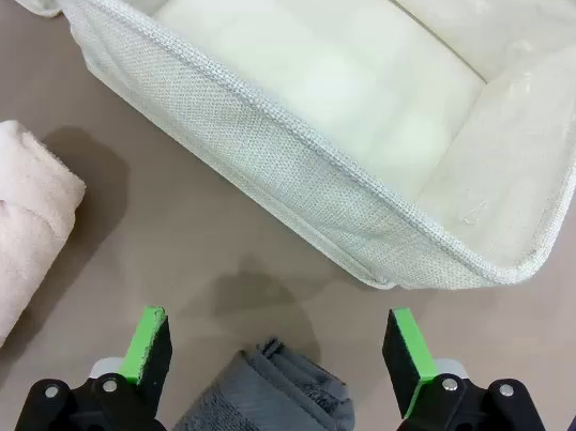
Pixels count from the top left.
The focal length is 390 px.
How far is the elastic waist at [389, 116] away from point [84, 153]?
I can't find the elastic waist in this picture.
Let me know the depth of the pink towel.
15.4 centimeters
